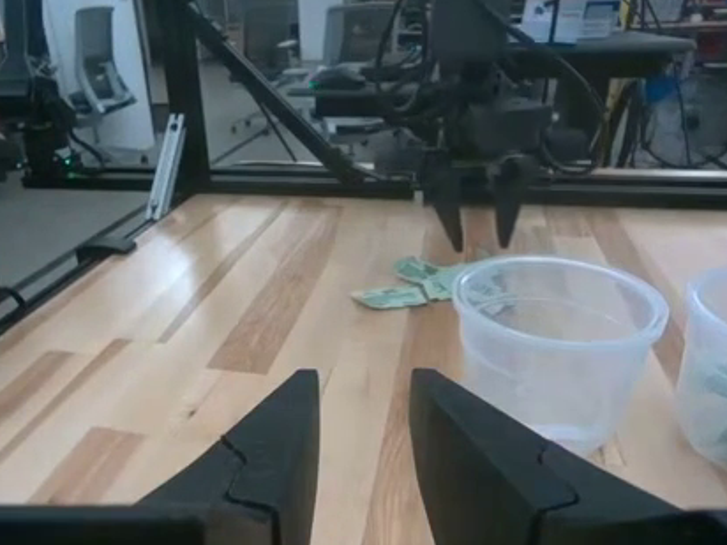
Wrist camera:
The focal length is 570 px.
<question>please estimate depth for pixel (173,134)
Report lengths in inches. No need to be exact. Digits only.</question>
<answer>28</answer>
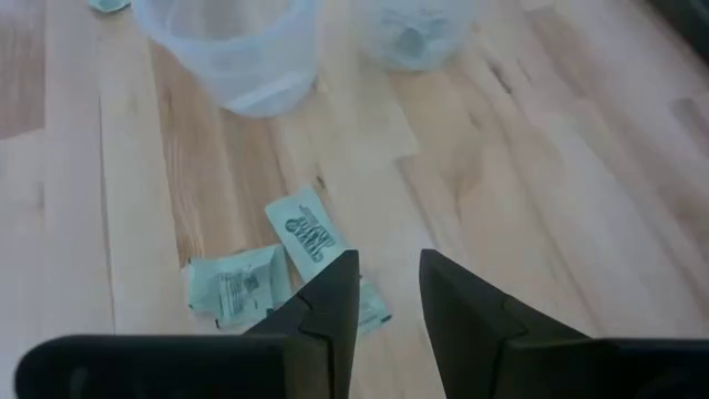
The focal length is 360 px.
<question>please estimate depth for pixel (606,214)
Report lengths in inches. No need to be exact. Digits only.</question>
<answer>9</answer>
